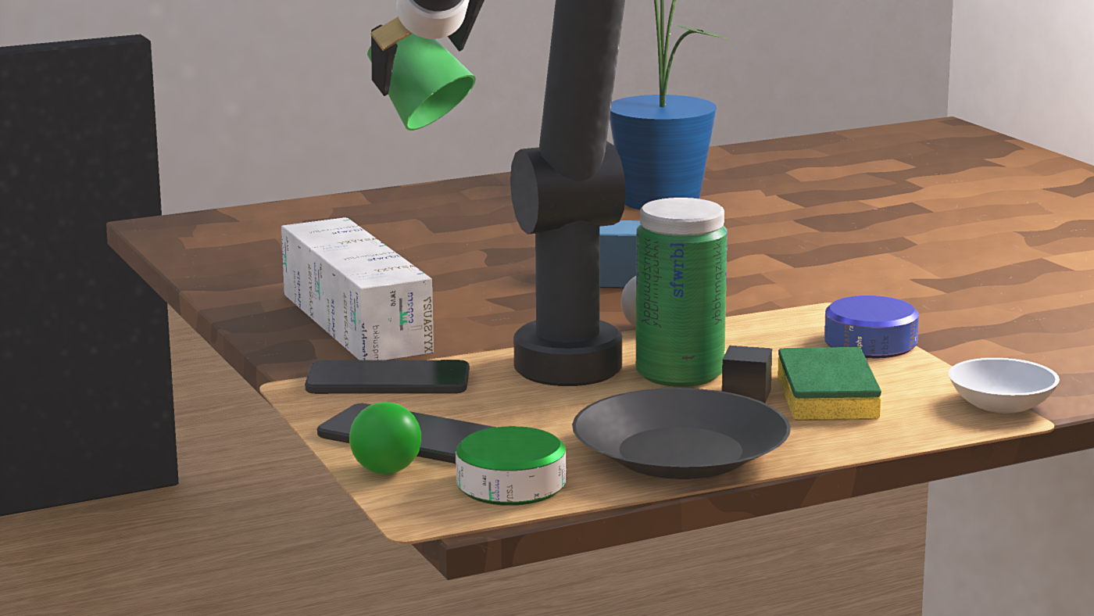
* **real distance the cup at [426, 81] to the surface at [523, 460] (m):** 0.71
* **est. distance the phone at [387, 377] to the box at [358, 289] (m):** 0.10
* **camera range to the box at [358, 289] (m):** 1.98
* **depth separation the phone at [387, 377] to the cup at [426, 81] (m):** 0.35
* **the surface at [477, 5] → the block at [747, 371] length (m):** 0.56
